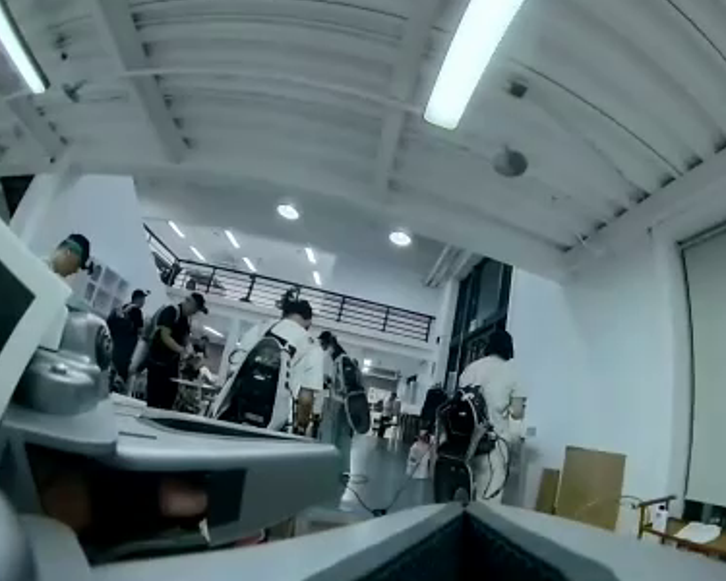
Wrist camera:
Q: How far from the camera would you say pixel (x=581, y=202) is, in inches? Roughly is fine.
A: 76 inches
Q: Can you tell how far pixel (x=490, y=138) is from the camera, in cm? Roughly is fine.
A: 181 centimeters
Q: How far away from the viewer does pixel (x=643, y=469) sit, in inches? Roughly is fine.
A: 39 inches
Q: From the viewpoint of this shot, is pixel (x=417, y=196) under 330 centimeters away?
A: Yes
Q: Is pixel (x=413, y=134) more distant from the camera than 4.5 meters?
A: No
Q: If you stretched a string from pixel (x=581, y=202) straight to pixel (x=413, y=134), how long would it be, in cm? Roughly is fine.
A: 142 centimeters
